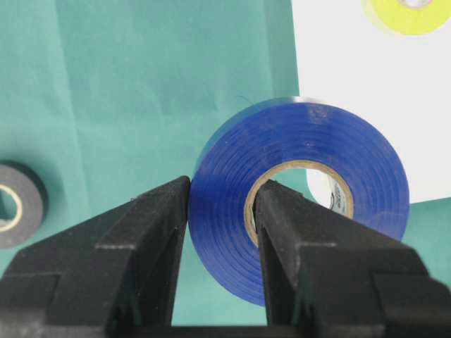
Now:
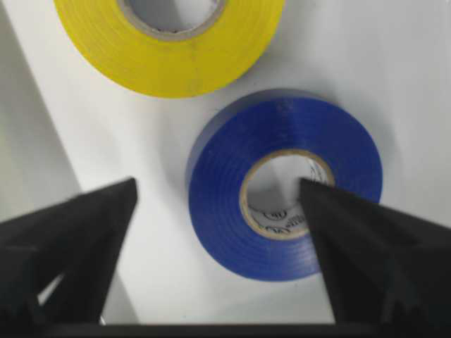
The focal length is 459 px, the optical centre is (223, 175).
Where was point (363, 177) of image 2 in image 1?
out of view
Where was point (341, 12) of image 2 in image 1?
out of view
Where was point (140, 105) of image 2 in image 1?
[371, 23]
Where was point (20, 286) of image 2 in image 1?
on the gripper
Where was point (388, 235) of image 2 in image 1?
on the gripper
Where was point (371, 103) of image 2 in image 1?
out of view
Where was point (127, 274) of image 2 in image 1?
hidden
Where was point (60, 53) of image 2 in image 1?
out of view
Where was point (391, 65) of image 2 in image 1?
out of view
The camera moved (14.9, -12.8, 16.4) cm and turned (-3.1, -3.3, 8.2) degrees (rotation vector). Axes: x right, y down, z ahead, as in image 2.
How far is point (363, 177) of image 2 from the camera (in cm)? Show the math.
In image 1: out of view, so can't triangulate
Depth: about 18.2 cm
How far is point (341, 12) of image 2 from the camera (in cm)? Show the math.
In image 1: out of view, so can't triangulate
Depth: about 17.9 cm
